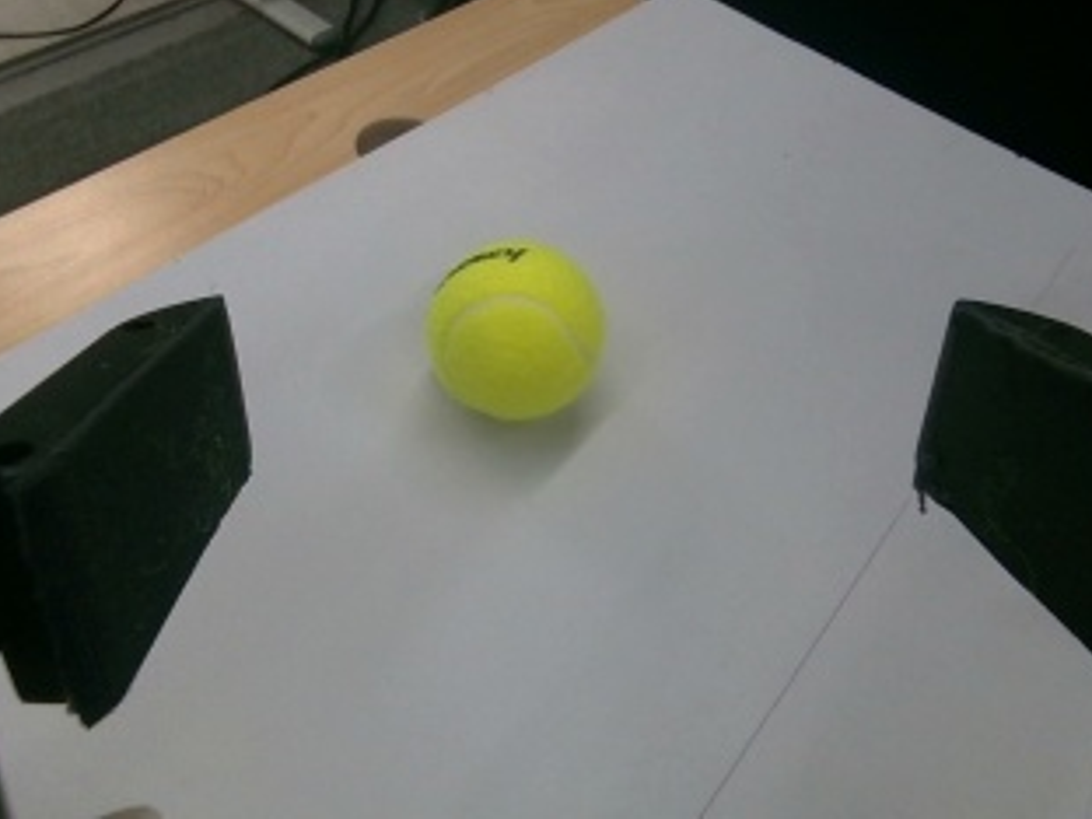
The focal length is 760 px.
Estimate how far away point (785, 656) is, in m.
0.26
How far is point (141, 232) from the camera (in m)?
0.37
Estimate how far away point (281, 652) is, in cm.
24.1
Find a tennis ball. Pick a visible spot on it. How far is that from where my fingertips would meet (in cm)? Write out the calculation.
Where the fingertips would meet: at (568, 365), depth ≈ 10.8 cm
Tennis ball: at (516, 330), depth ≈ 25.6 cm
Ahead = object depth - fingertip depth = 25.6 - 10.8 = 14.8 cm
Right of the fingertips ≈ -1.1 cm
Down from the fingertips ≈ -1.8 cm
Distance = sqrt(ahead^2 + right^2 + down^2) = sqrt(14.8^2 + (-1.1)^2 + (-1.8)^2) = 14.9 cm
